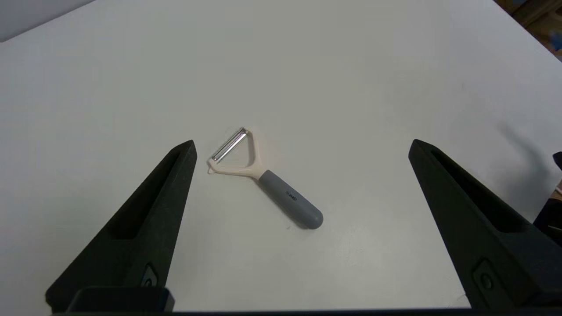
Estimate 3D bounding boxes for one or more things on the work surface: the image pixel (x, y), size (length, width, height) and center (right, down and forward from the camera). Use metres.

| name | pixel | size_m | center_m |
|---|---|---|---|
| gray handled vegetable peeler | [296, 206] | [0.142, 0.056, 0.021] | [-0.010, 0.023, 0.323] |

